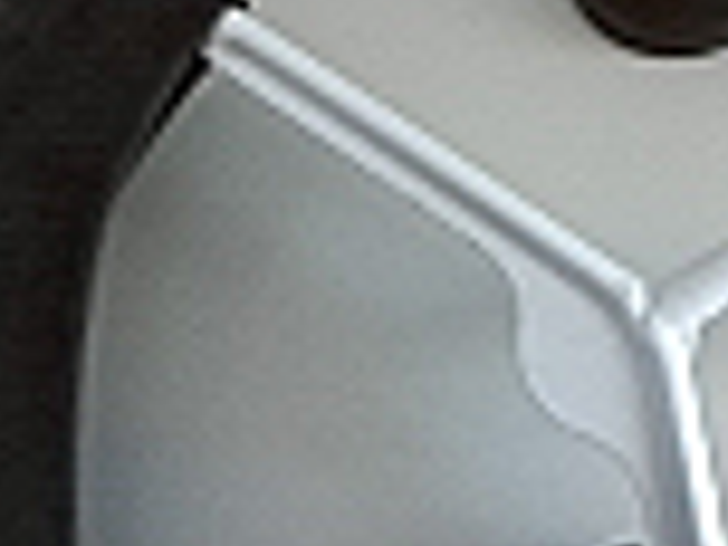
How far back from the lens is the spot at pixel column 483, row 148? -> 14.8 centimetres
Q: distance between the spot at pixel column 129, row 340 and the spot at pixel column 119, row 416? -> 1.2 centimetres
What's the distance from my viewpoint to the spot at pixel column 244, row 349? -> 15.1 centimetres
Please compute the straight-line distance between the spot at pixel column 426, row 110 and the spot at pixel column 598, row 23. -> 3.5 centimetres
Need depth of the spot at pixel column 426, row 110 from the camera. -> 15.1 centimetres
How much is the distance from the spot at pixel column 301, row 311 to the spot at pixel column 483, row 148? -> 4.2 centimetres
